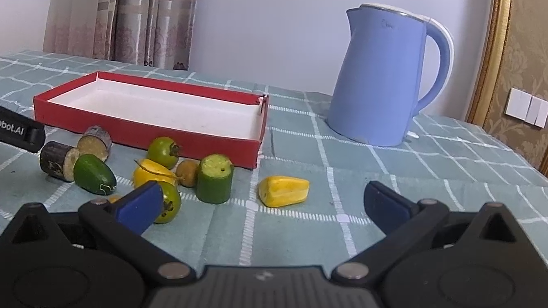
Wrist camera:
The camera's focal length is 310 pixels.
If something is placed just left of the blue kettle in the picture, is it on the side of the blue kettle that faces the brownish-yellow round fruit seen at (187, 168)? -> yes
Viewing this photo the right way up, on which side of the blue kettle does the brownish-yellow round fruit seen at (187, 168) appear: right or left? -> left
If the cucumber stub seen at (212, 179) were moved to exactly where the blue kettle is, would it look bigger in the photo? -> no
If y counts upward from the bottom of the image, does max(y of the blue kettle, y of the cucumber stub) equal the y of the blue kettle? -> yes
